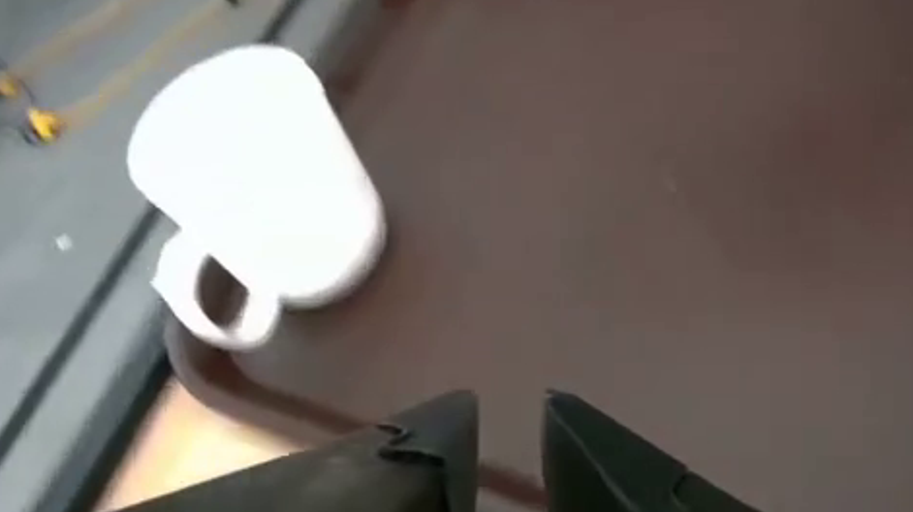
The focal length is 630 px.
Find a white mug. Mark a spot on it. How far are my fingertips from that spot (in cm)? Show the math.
Where the fingertips would meet: at (492, 424), depth ≈ 11.0 cm
White mug: at (245, 165), depth ≈ 24.2 cm
Ahead = object depth − fingertip depth = 24.2 − 11.0 = 13.2 cm
Right of the fingertips ≈ -8.3 cm
Down from the fingertips ≈ -7.7 cm
Total distance = √(ahead² + right² + down²) = √(13.2² + (-8.3)² + (-7.7)²) = 17.4 cm
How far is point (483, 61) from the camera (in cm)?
37.3
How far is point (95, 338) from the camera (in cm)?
169.2
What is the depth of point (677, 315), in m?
0.260
